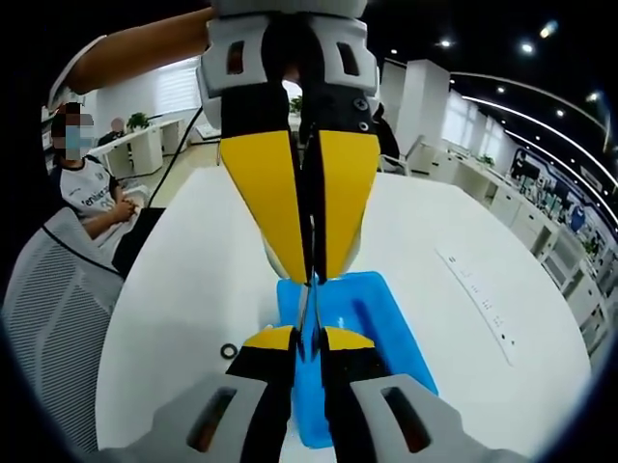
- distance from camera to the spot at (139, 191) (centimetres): 71.1
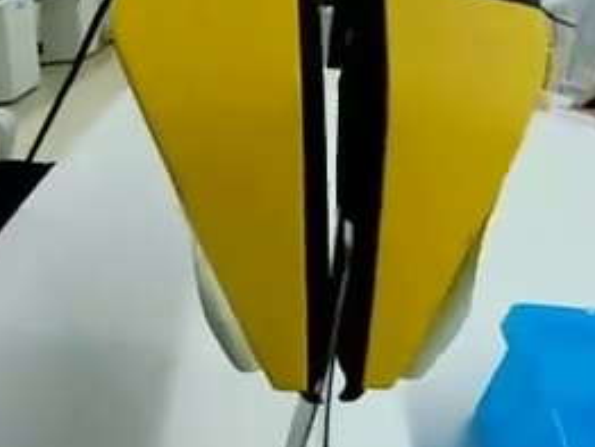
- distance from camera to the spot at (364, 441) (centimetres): 15.9
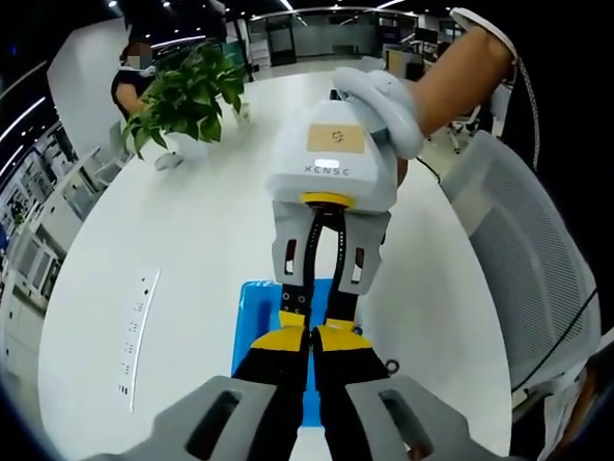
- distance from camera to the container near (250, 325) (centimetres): 24.4
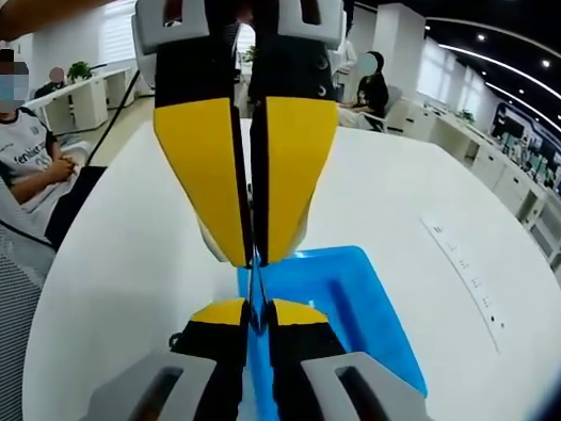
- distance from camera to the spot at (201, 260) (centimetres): 23.3
